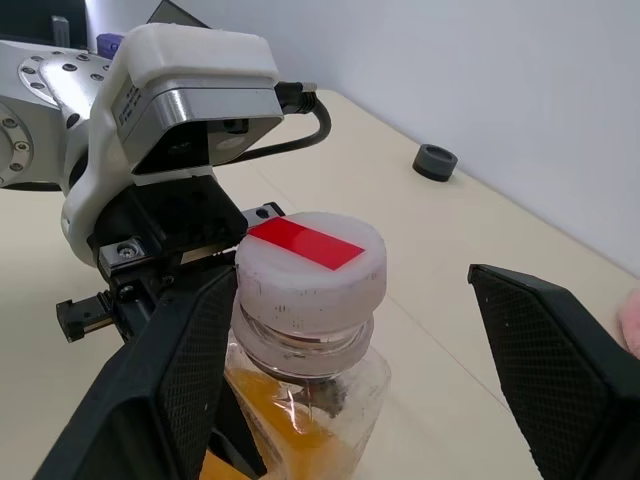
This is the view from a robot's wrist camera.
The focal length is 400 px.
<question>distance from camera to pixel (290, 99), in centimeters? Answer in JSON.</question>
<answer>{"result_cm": 13.6}</answer>
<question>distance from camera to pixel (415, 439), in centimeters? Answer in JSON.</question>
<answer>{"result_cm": 25.7}</answer>
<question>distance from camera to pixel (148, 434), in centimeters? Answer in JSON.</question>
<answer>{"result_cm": 5.9}</answer>
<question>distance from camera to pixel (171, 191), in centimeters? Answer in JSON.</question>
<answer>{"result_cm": 14.1}</answer>
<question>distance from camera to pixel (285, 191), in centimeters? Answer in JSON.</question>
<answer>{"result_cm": 45.9}</answer>
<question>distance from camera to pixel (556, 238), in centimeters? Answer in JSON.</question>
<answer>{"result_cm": 55.4}</answer>
